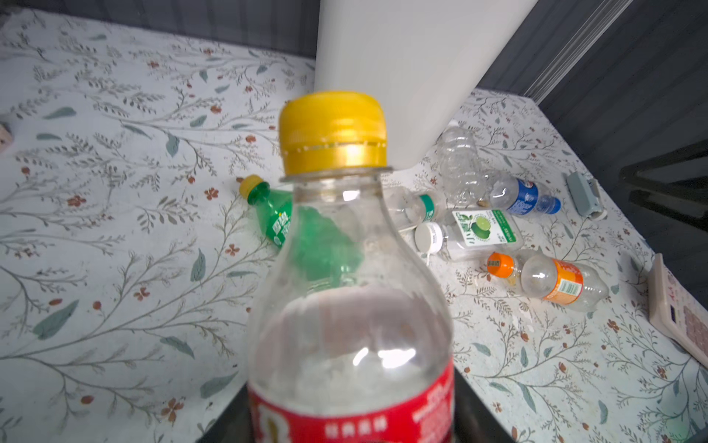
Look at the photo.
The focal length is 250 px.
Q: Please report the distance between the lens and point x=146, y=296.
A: About 10 inches
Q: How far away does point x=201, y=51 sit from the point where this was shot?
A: About 17 inches
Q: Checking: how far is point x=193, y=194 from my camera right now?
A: About 12 inches
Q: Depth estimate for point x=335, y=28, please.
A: About 11 inches
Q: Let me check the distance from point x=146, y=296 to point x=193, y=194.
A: About 5 inches
